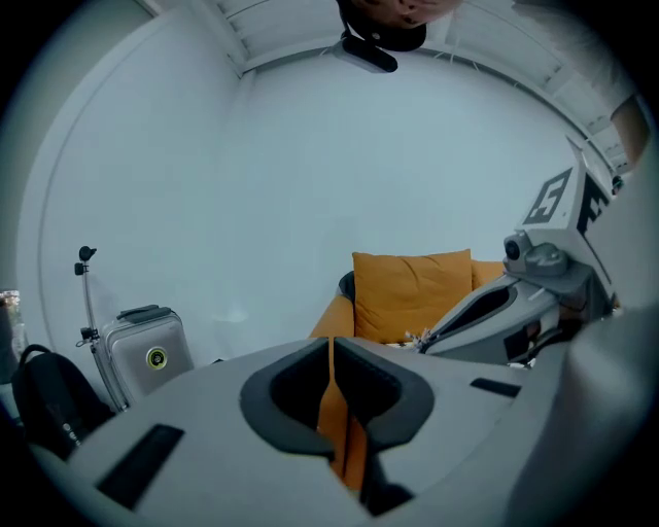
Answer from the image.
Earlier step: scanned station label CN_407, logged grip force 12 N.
Operator: How far does the camera sit from the surface at (445, 326)? No need to be exact. Tell me briefly.
Robot: Its depth is about 108 millimeters.
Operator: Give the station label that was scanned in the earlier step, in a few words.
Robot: CN_407
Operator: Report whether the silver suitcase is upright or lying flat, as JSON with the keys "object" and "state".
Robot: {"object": "silver suitcase", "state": "upright"}
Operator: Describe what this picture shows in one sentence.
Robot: A fisheye view from a gripper shows a white-walled room with an orange cushioned seat, a silver suitcase, a black backpack, another gripper device with black-and-white markers on the right, and part of a person's head at the top.
Operator: Could you work out the distance between the orange cushion seen at (411, 292) and the surface at (250, 312)? No need to be exact. Tell me briefly.
Robot: Around 741 millimeters.
Operator: how far away is the orange cushion seen at (411, 292) from the camera in this shot
No need to be exact. Tell me briefly.
Robot: I'd say 527 millimeters.
Operator: The surface at (308, 294) is how far from the camera? No need to be exact. Tell me briefly.
Robot: 697 millimeters or so.
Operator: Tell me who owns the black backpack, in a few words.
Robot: Can't tell from the photo.
